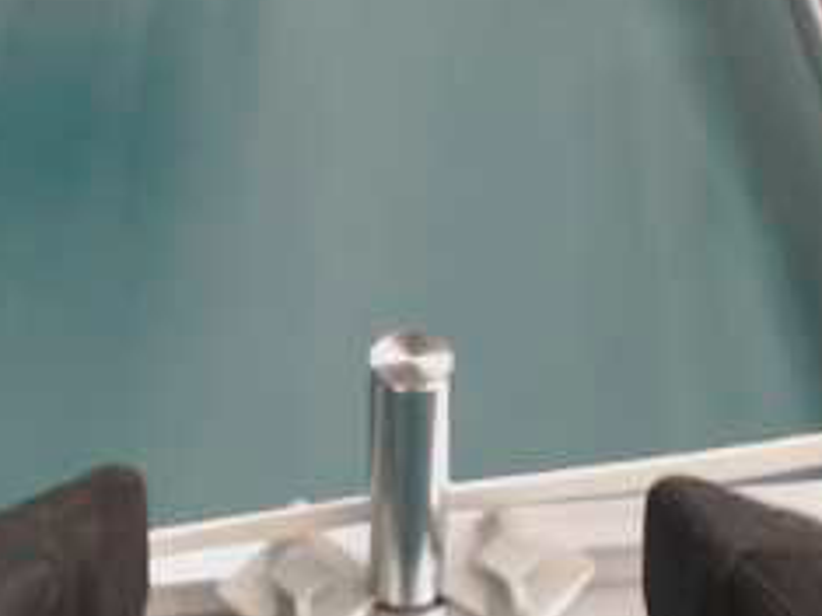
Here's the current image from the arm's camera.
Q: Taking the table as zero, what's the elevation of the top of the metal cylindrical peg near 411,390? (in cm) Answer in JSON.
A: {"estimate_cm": 8.4}
